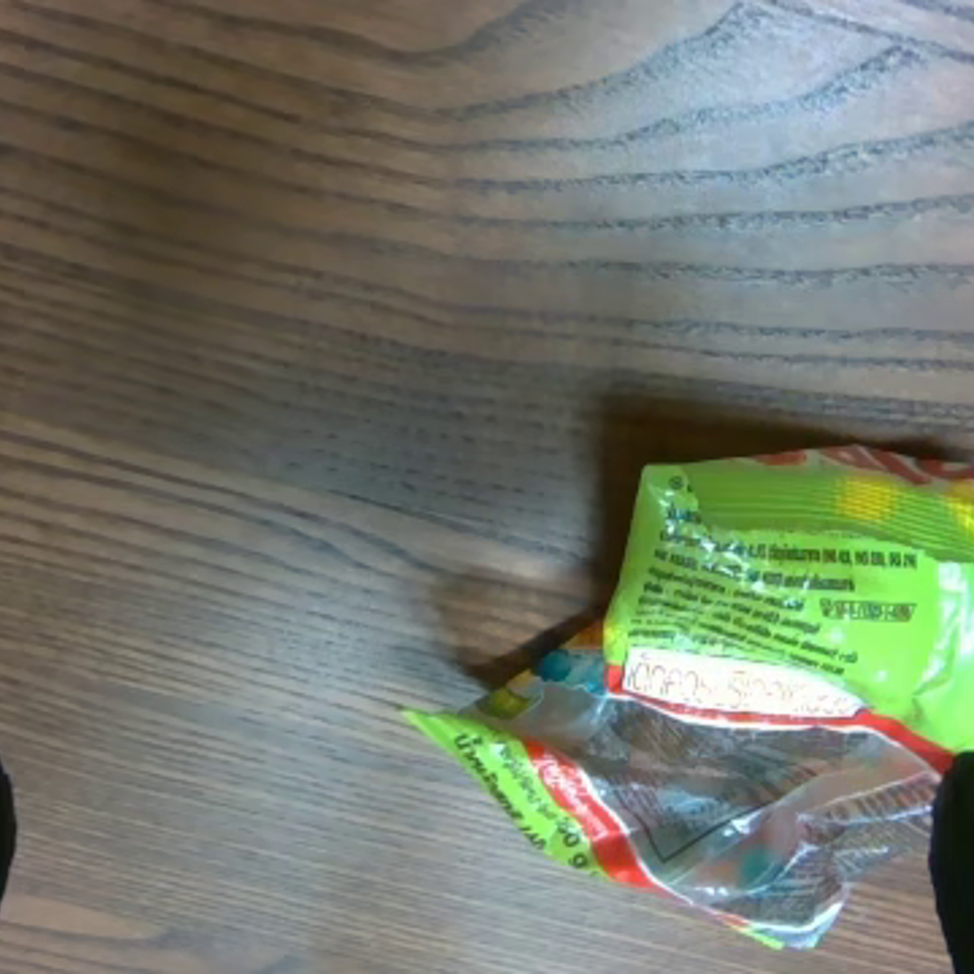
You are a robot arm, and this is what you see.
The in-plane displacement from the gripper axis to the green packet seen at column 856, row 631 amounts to 7.4 centimetres right and 2.3 centimetres down.
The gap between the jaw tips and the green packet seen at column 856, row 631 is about 10.0 centimetres.
